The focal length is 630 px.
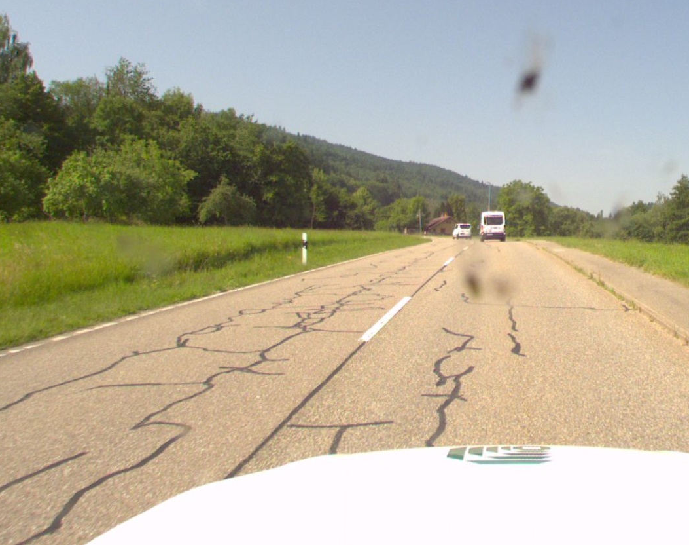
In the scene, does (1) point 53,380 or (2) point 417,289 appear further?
(2) point 417,289

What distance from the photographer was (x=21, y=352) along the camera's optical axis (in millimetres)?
8271

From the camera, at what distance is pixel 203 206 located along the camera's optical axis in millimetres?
77062

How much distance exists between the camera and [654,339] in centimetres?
689

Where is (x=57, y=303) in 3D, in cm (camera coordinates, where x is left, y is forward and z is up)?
(438, 1167, -41)

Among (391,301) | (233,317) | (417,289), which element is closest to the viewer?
(233,317)

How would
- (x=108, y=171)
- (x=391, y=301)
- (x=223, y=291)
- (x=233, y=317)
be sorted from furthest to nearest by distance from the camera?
(x=108, y=171) > (x=223, y=291) > (x=391, y=301) > (x=233, y=317)

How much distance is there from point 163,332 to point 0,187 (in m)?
33.5

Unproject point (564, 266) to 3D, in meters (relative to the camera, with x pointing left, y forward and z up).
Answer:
(-6.25, 17.06, 0.13)

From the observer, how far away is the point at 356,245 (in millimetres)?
32256

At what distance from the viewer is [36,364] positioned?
7.55 metres

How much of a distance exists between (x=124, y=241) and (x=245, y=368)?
36.9 ft

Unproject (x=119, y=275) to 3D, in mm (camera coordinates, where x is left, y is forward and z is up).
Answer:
(4255, 14225, 26)

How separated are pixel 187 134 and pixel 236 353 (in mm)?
81350

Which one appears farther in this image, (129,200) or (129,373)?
(129,200)

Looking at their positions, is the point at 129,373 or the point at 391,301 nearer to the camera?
the point at 129,373

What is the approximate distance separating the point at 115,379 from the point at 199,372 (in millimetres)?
711

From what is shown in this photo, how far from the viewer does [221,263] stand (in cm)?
1850

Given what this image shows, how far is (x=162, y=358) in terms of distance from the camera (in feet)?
24.5

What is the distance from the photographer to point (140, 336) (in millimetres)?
8978

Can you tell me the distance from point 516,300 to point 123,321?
19.6ft

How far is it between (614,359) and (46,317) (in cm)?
797

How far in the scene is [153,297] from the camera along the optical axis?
1225cm
